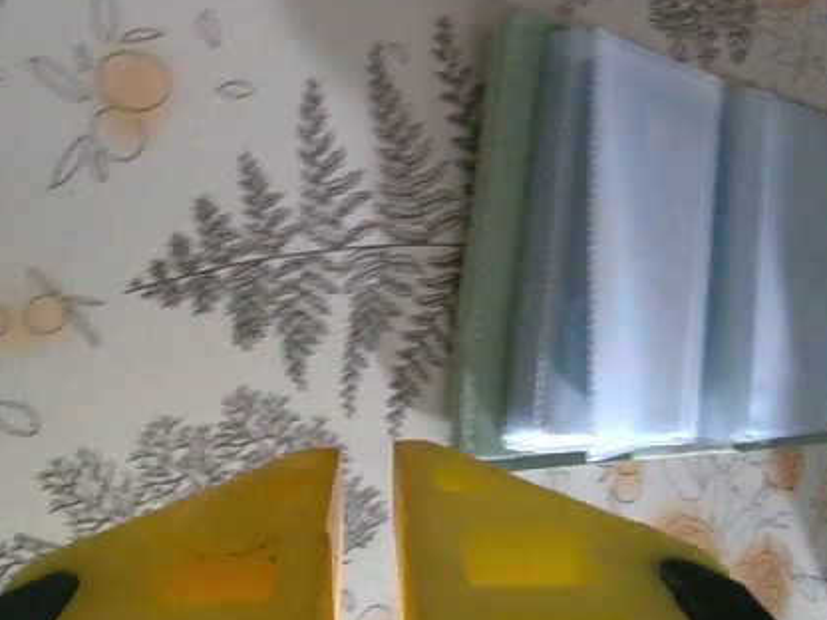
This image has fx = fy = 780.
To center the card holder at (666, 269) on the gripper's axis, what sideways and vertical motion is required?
right 7.6 cm / down 2.8 cm
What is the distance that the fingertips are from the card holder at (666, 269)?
12.6 cm
